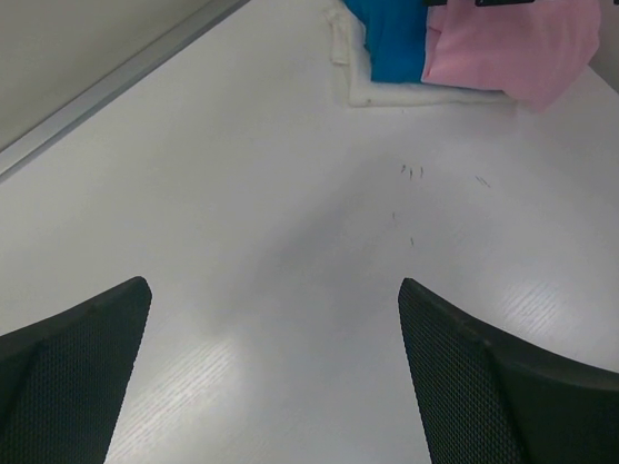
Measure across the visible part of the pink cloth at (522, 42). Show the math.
Actual size ≈ 18.7 cm
Opposite edges: (428, 18), (589, 60)
Size in pixels = sqrt((589 - 428)^2 + (60 - 18)^2) = 166 px
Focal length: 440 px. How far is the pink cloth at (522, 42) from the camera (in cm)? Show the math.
Depth = focal length * actual size / size in pixels = 440 * 18.7 / 166 = 49.6 cm
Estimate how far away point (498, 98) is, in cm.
54.3
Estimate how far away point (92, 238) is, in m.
0.48
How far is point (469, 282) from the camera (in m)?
0.50
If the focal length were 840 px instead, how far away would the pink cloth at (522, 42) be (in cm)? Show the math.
Depth = focal length * actual size / size in pixels = 840 * 18.7 / 166 = 94.6 cm
